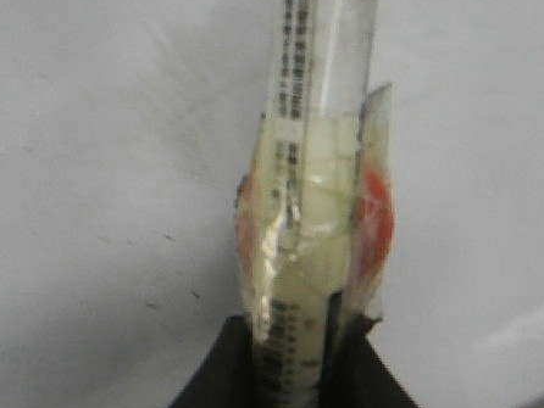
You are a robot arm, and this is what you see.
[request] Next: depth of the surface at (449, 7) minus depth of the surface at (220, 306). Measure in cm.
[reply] -2.8 centimeters
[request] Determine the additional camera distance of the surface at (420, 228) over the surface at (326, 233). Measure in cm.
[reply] 7.8 centimeters
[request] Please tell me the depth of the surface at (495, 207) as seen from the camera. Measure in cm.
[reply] 16.8 centimeters
